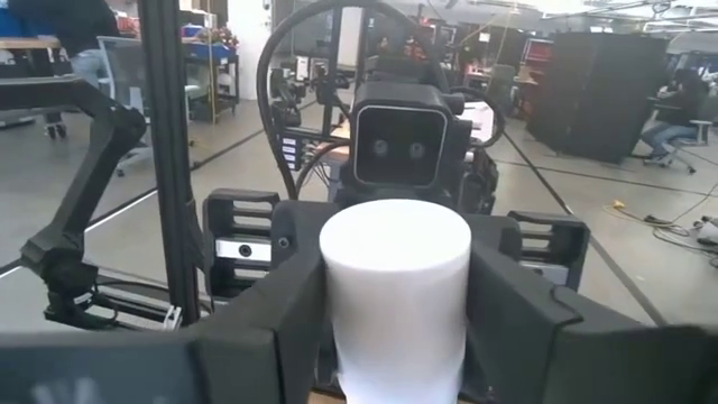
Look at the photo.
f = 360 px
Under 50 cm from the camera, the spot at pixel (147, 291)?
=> no
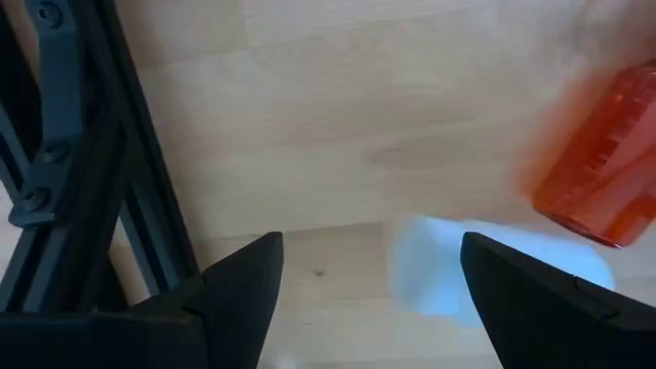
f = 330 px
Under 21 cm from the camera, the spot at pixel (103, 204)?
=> yes
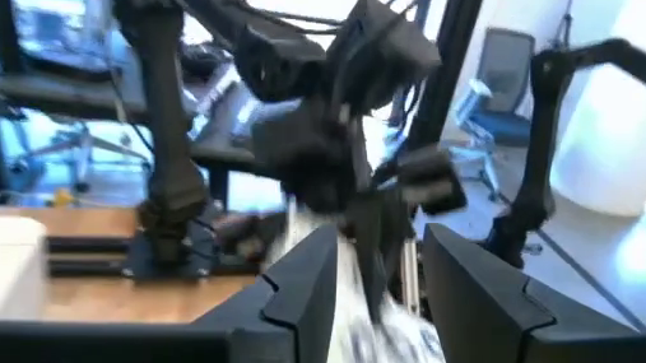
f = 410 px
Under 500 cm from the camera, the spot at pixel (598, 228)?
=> yes
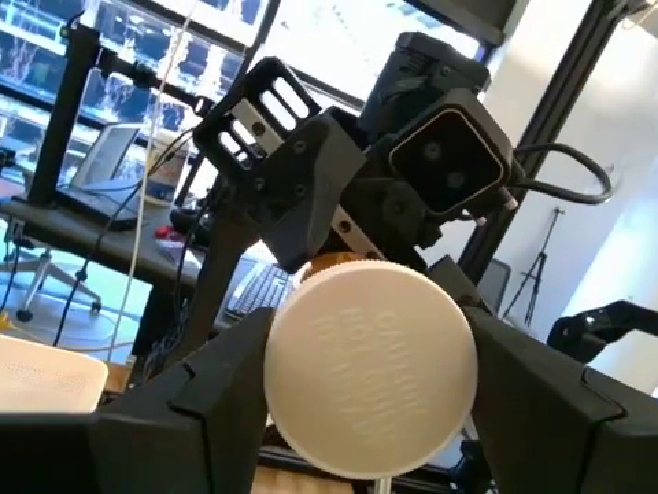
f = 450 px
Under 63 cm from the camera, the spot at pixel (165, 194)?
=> no
